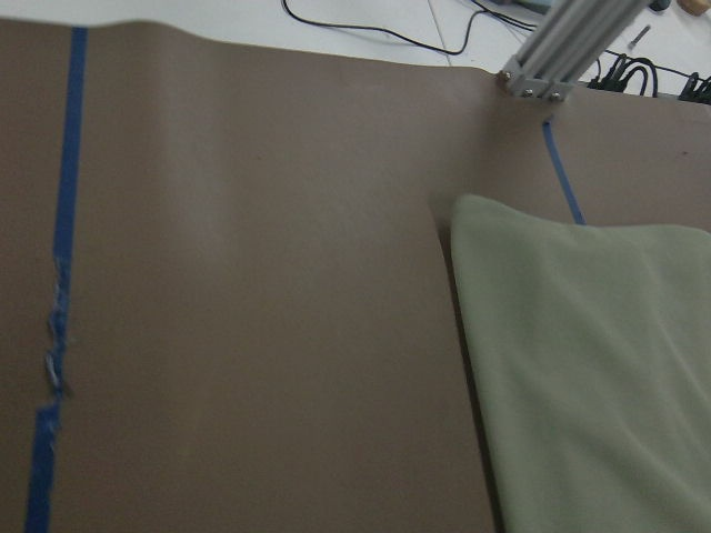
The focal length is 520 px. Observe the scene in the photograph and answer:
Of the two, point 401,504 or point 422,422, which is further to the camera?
point 422,422

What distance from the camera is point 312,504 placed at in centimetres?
28.4

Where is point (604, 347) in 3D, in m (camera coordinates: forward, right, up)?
(0.399, 0.192, -0.060)

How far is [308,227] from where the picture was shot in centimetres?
36.1

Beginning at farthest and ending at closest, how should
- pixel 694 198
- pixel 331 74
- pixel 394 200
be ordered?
pixel 694 198, pixel 331 74, pixel 394 200

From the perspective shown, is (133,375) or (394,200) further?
(394,200)

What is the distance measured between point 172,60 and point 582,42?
0.341 m

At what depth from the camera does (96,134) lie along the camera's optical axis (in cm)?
33.9

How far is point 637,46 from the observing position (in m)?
0.835

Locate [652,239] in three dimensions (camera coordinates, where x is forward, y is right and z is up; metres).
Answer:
(0.475, 0.273, 0.028)

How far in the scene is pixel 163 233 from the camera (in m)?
0.325

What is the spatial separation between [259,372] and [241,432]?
35mm

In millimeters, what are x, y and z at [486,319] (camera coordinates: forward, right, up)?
(374, 94, -36)

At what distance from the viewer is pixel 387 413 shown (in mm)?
319

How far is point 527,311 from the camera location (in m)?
0.390

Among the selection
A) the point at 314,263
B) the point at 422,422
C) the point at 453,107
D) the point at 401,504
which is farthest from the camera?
the point at 453,107

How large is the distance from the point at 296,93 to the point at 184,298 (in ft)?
0.637

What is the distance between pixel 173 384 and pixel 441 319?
18.0 cm

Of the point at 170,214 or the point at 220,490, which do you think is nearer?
the point at 220,490

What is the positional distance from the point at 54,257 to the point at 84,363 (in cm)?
6.7

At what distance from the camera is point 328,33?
61.3 centimetres

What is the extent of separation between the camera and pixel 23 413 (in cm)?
25.9

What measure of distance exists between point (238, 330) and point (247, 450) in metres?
0.070
